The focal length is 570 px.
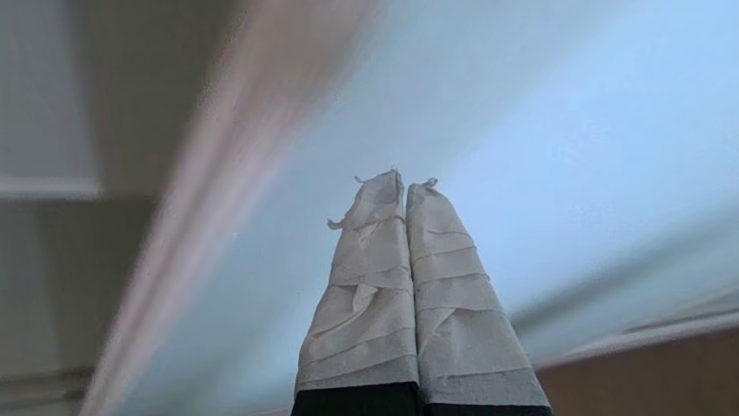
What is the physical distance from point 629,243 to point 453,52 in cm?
34.5

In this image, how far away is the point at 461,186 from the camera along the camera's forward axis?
28.5 cm

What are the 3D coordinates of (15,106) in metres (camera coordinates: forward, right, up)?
(0.384, -0.249, 0.071)

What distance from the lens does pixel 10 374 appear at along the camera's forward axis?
645 millimetres

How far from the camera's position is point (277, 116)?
0.215 metres

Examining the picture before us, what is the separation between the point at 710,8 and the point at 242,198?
20.5 cm

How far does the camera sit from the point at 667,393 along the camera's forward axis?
136.7cm

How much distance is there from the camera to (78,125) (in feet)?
1.313

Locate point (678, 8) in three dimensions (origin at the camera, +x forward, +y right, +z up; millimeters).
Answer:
(216, 115, 74)

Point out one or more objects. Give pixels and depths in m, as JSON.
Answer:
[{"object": "sliding wardrobe door", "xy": [571, 117], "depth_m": 0.260}]

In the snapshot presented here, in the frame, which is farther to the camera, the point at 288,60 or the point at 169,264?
the point at 169,264

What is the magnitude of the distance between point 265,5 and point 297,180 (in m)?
0.096

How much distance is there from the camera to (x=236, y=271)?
0.331 metres

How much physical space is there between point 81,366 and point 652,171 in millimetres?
670

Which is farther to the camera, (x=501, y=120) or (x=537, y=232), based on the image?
(x=537, y=232)

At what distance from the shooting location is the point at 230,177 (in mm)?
242

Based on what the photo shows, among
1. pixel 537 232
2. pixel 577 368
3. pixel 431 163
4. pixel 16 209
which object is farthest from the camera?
pixel 577 368

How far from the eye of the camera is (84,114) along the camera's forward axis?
16.07 inches
